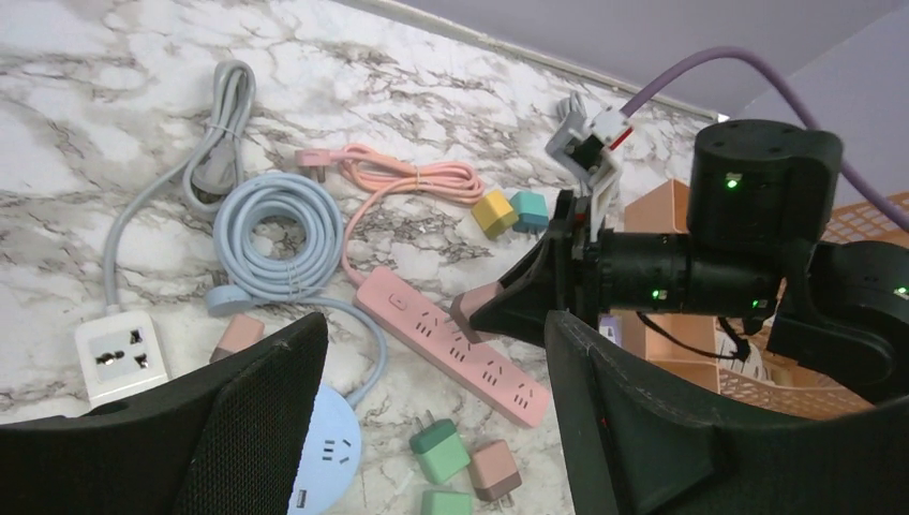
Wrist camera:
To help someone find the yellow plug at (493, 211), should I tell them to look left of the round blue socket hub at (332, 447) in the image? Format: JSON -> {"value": "no"}
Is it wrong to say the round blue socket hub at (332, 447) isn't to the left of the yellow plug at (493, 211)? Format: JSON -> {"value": "yes"}
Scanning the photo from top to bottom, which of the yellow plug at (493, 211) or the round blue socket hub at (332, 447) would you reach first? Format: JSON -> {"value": "the yellow plug"}
